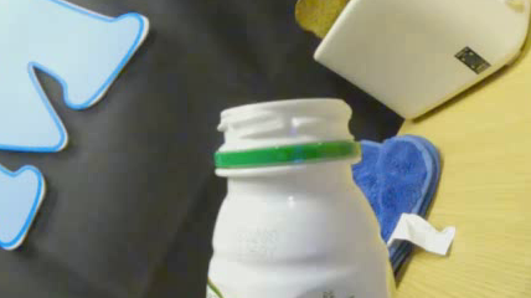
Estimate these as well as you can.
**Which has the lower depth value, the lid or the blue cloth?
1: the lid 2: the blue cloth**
1: the lid

